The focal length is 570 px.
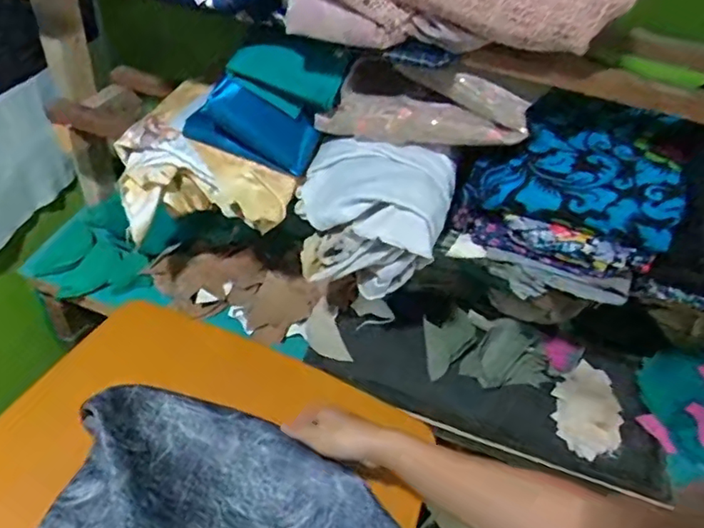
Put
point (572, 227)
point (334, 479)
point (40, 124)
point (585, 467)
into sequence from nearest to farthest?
point (334, 479)
point (572, 227)
point (585, 467)
point (40, 124)

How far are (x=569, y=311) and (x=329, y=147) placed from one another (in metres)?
0.553

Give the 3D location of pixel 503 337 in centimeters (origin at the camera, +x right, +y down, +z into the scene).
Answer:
(24.1, 11.8, 93.3)

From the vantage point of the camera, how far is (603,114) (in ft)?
2.146

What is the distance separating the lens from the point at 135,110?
99.7cm

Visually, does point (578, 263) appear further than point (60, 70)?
No

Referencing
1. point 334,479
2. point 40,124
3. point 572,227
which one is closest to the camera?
point 334,479

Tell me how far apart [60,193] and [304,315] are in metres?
0.552

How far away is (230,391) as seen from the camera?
77.0cm

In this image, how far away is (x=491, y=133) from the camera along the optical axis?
25.96 inches

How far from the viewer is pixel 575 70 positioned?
0.603m

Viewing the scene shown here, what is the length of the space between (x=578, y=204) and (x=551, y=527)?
1.152 feet

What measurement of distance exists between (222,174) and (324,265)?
175 millimetres

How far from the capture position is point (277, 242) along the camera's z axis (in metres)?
1.040

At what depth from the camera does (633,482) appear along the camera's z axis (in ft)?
2.672

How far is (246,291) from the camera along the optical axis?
0.970 meters

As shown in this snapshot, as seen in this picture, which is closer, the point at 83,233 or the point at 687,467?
the point at 687,467

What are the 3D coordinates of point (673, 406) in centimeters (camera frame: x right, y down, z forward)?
(49.4, 21.9, 91.5)

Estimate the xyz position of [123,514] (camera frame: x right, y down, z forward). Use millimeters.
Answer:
(-211, 232, 516)

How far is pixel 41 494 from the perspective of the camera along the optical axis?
2.325 ft

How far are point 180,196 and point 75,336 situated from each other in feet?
1.593

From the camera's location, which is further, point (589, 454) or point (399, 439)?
point (589, 454)

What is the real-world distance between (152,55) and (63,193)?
33.2cm
